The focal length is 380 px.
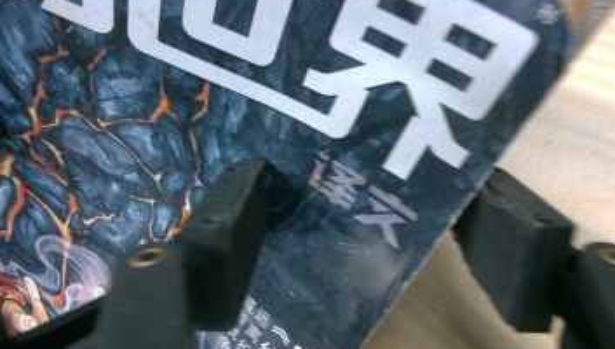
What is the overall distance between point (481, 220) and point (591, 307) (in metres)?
0.026

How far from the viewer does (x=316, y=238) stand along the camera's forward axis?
9.2 cm

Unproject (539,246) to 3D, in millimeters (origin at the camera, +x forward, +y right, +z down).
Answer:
(63, 39, 12)

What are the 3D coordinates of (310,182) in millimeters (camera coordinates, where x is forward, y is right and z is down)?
(89, 1, 2)

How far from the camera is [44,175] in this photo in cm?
12.8

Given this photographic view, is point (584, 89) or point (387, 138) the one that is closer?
point (387, 138)

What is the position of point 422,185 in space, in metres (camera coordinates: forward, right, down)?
(0.079, 0.024, 0.002)

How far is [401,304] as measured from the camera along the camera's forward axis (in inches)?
4.88

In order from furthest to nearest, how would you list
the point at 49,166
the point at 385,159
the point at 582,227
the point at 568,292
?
the point at 49,166
the point at 582,227
the point at 385,159
the point at 568,292

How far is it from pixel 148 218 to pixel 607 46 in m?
0.160

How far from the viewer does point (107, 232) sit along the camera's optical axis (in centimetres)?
12.1

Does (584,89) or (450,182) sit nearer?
(450,182)

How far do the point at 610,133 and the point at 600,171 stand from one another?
1.4 centimetres

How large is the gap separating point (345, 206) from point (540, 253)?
0.040 m

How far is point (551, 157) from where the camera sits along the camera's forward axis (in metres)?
0.119

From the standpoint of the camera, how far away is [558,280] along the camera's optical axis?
0.203 ft

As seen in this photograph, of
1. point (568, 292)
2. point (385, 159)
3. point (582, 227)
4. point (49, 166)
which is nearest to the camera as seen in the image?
point (568, 292)

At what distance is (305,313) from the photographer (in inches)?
3.76

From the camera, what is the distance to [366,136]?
8.1cm

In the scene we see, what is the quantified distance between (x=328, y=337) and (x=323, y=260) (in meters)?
0.020

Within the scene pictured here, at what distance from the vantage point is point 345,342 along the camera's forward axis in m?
0.095

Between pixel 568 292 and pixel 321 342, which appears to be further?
pixel 321 342
